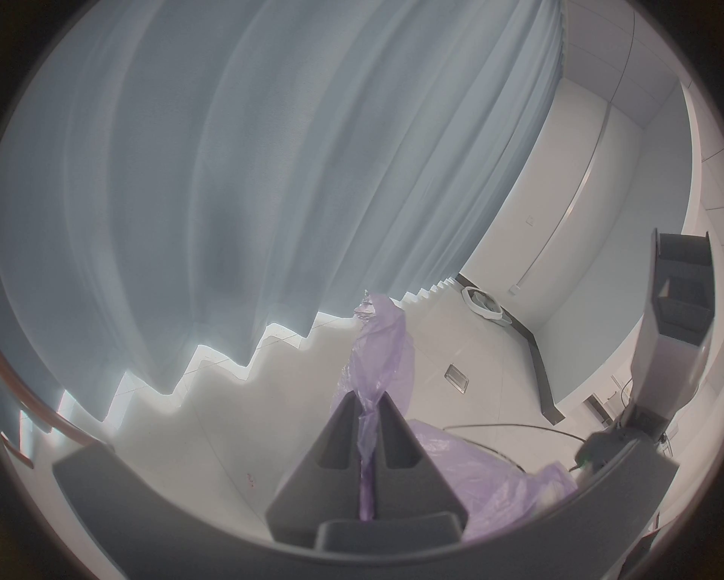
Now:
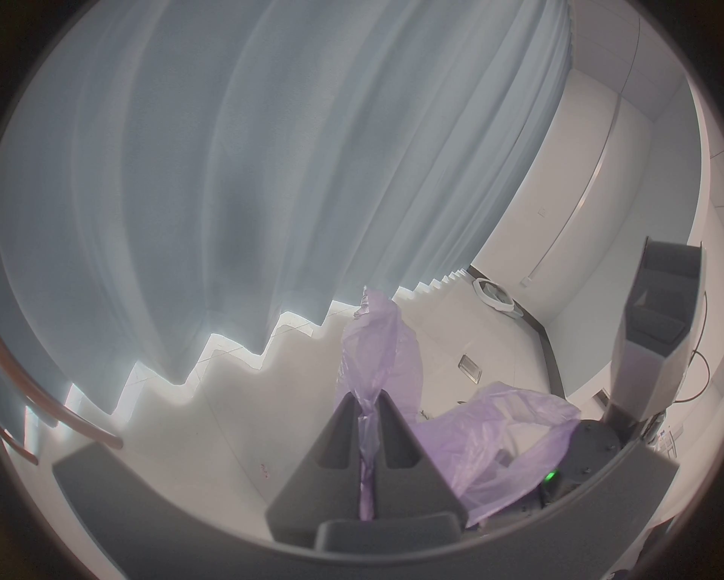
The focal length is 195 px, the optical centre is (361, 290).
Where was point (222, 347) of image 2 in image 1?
[209, 359]
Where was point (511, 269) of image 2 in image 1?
[499, 277]
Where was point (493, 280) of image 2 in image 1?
[482, 288]
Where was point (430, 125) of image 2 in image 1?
[414, 140]
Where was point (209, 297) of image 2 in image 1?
[196, 309]
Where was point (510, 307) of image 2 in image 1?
[499, 315]
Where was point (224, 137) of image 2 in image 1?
[208, 156]
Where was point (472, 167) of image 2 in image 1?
[458, 179]
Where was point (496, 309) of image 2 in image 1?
[485, 318]
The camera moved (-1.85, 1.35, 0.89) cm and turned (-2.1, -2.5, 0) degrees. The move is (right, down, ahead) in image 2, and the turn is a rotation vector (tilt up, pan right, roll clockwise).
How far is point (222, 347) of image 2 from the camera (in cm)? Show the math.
Match in image 1: (209, 359)
Lens distortion: too large to triangulate
Depth by eye ≈ 43.3 cm
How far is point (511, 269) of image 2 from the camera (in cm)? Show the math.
Match in image 1: (499, 277)
Lens distortion: too large to triangulate
Depth by eye ≈ 161.5 cm
